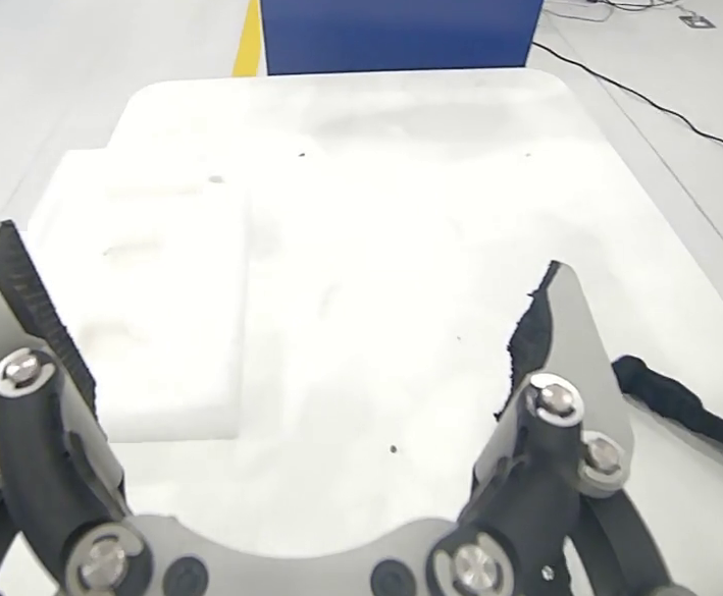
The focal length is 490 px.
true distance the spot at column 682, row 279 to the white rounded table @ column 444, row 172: 9.4 in
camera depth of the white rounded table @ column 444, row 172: 21.3 in
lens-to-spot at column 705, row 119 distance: 68.0 in
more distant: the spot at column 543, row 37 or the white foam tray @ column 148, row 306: the spot at column 543, row 37
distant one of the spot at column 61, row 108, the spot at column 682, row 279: the spot at column 61, row 108
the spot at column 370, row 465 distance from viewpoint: 13.4 in
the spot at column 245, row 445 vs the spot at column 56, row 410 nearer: the spot at column 56, row 410
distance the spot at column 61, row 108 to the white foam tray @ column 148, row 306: 67.4 in
